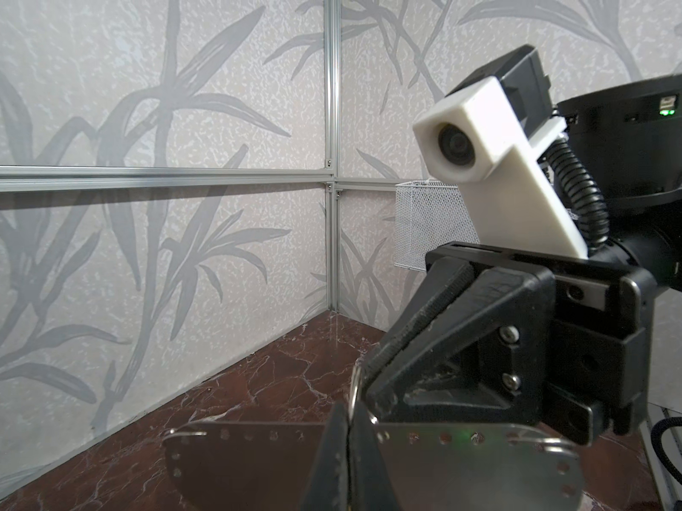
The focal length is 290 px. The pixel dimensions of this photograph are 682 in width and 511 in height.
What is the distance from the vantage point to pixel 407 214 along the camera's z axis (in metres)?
0.691

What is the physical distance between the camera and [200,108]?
560mm

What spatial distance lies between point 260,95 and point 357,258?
0.477 m

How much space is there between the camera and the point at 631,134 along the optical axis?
13.5cm

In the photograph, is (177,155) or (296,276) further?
(296,276)

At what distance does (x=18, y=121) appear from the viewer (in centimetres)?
38.7

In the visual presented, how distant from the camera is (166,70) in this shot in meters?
0.506

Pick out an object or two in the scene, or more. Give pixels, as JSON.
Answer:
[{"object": "key plate", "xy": [252, 460]}]

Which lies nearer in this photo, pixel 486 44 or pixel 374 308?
pixel 486 44

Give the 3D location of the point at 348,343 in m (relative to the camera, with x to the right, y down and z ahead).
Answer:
(0.022, 0.208, 0.723)

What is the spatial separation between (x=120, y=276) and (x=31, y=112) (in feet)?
0.783

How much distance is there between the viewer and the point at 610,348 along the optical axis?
106 mm

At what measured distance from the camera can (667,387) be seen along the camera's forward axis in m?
0.505

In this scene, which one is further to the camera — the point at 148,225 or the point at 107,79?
the point at 148,225

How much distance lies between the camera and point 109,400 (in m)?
0.511

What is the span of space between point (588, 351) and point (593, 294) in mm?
23

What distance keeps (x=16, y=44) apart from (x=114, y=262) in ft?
0.937

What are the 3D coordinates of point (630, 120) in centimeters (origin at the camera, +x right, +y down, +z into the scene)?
(14.1, -6.1, 13.5)
